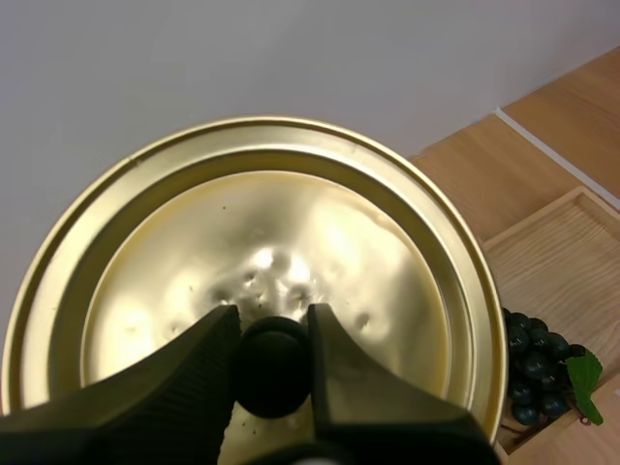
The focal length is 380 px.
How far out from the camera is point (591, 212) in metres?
0.408

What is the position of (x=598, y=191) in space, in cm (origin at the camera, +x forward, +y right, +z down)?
(43.3, 32.7, -4.7)

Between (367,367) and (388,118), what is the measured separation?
36.2cm

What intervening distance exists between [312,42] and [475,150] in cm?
28.7

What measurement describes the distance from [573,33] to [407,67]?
0.276 metres

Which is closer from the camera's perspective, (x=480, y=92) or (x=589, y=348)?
(x=589, y=348)

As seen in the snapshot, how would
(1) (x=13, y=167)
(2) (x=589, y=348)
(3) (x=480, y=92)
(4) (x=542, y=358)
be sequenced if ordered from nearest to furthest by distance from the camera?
(1) (x=13, y=167) < (4) (x=542, y=358) < (2) (x=589, y=348) < (3) (x=480, y=92)

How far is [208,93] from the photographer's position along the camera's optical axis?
0.268 meters

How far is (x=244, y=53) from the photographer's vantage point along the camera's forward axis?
0.260 metres

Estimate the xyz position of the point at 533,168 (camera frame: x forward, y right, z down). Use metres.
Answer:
(0.458, 0.265, -0.078)

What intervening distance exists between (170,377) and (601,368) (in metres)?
0.354

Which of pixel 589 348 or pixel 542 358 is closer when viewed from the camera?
pixel 542 358

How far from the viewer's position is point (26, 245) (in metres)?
0.283

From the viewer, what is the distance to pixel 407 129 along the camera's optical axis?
0.435 m

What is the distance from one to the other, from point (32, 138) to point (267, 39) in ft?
0.533

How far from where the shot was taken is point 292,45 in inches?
10.79

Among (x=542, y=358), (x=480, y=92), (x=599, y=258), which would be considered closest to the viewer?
(x=542, y=358)

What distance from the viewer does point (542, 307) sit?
0.360 metres

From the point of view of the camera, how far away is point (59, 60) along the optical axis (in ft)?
0.671

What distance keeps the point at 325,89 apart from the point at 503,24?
0.213 m

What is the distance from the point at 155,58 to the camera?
9.08 inches

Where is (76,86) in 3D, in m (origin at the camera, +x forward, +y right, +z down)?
(0.218, -0.141, -0.085)
